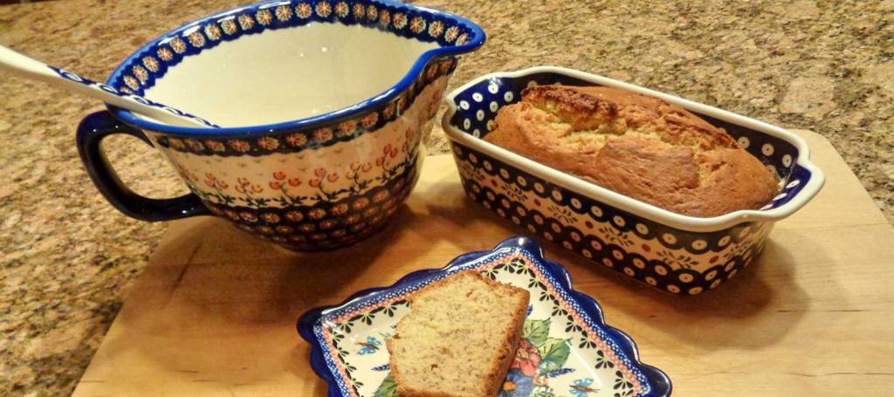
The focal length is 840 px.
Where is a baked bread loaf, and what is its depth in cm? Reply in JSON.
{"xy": [635, 149], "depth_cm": 56.2}
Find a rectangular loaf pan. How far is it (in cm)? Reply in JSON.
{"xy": [610, 211], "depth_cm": 54.3}
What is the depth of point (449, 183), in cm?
68.6
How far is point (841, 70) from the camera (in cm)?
79.7
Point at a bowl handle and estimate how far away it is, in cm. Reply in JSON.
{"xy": [114, 184], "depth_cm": 56.8}
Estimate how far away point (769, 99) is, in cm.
77.3
